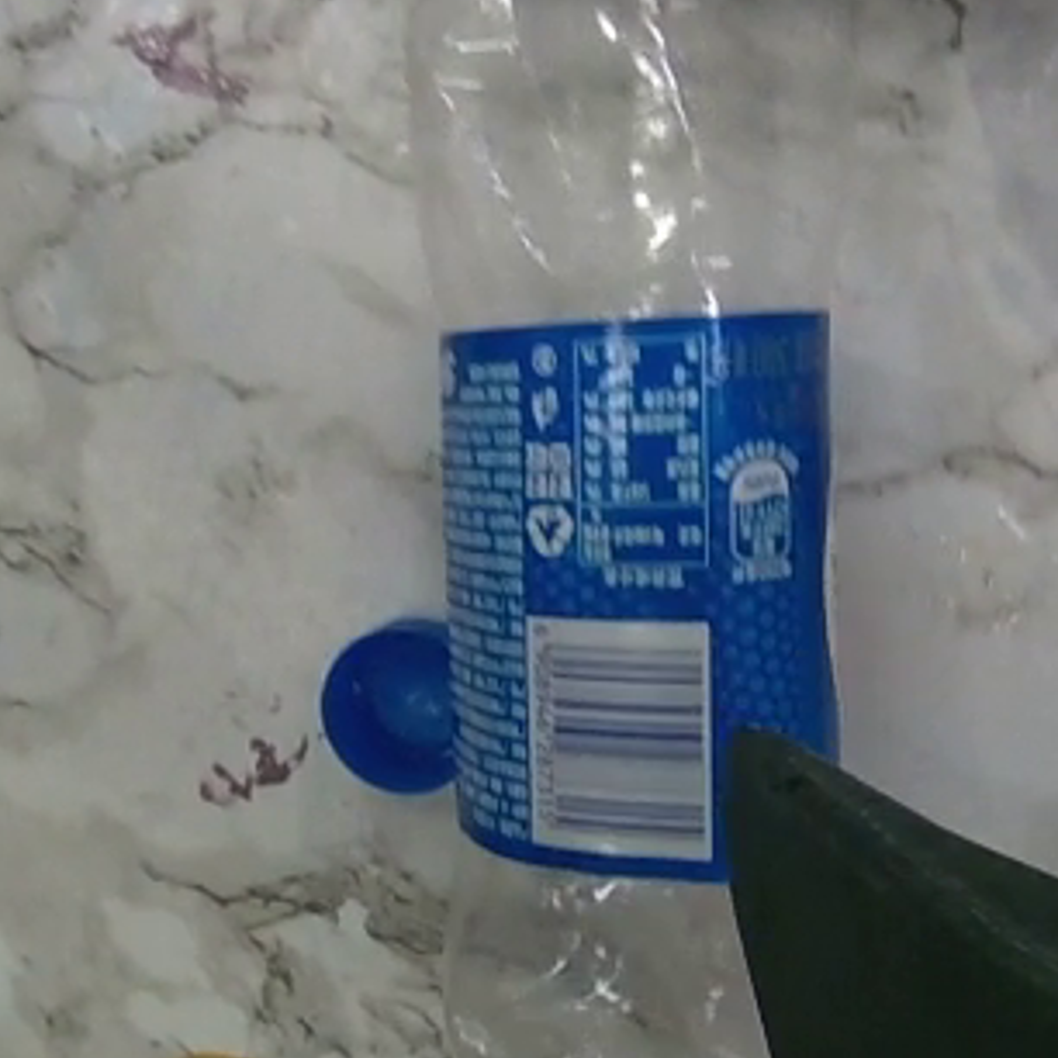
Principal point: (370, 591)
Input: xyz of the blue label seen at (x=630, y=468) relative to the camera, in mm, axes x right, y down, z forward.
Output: 34, -16, 177
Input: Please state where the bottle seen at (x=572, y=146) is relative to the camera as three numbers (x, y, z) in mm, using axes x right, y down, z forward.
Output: 29, -63, 191
